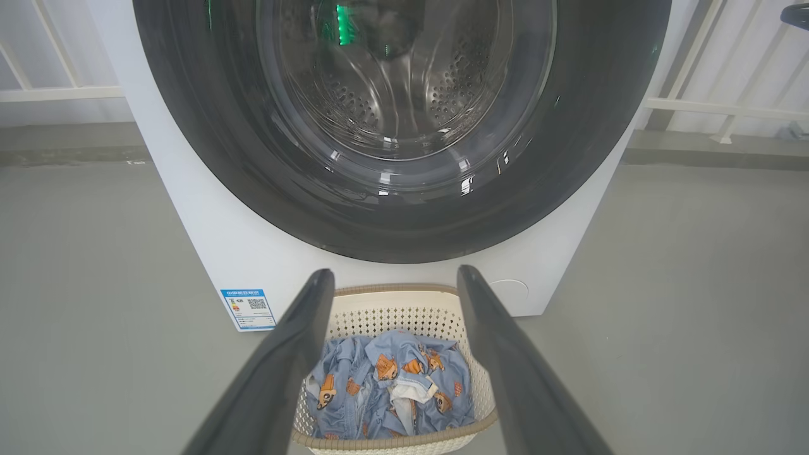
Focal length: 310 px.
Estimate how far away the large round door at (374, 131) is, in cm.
31.4
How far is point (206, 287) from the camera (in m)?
0.641
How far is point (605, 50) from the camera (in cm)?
28.7
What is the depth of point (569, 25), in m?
0.284
